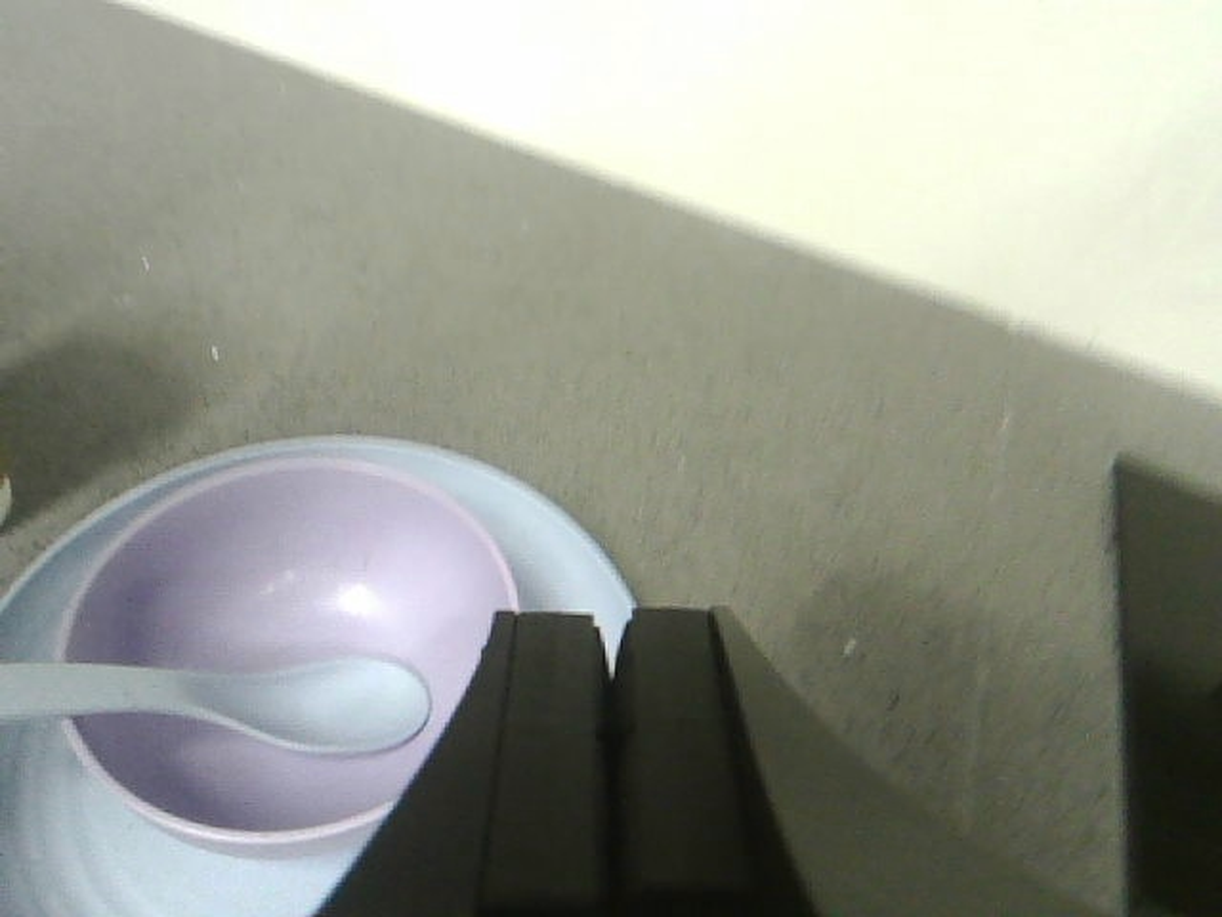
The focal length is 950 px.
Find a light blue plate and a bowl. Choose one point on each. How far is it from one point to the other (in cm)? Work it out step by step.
Light blue plate: at (79, 854), depth: about 28.5 cm
Bowl: at (281, 562), depth: about 34.4 cm
Gap across the image: about 8.8 cm
Depth gap = 34.4 - 28.5 = 5.9 cm
Distance = sqrt(gap across the image^2 + depth gap^2) = sqrt(8.8^2 + 5.9^2) = 10.6 cm
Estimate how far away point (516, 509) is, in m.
0.388
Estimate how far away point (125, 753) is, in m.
0.272
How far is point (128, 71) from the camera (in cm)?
64.5
